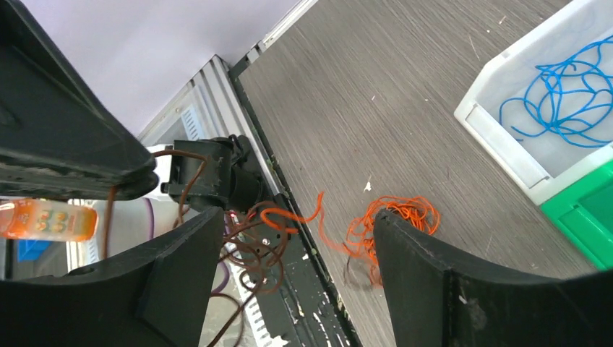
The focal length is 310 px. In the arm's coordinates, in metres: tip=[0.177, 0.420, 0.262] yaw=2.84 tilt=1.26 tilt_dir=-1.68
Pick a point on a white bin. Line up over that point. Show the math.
White bin: at (552, 155)
Where the gripper would land: (409, 255)
Gap right in the image ≈ 0.148 m
Gap up in the image ≈ 0.087 m
Image right, in the arm's axes = (cos(yaw), sin(yaw)) = (cos(2.84), sin(2.84)) = (-0.955, 0.297)
Image up, in the arm's axes = (-sin(yaw), cos(yaw)) = (-0.297, -0.955)
Move = gap right × image right + gap up × image up = 0.148 × (-0.955, 0.297) + 0.087 × (-0.297, -0.955) = (-0.167, -0.039) m
Goal = tip + move = (0.177, 0.420) + (-0.167, -0.039) = (0.010, 0.381) m
Length of the move = √((-0.167)² + (-0.039)²) = 0.171 m
Lined up already (within 0.02 m)? 0.171 ≥ 0.02, so no
